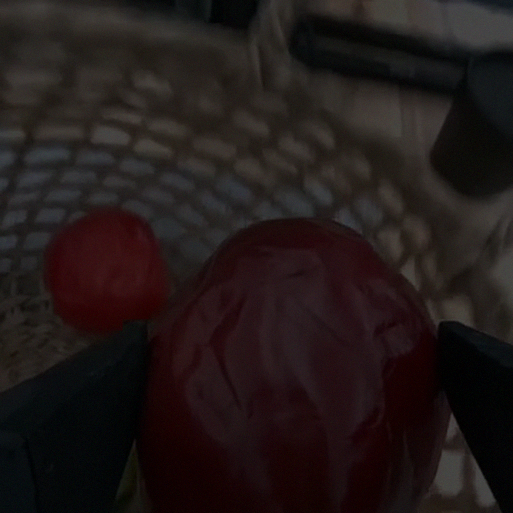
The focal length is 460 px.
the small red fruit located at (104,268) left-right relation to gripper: left
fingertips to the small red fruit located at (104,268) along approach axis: 15 centimeters
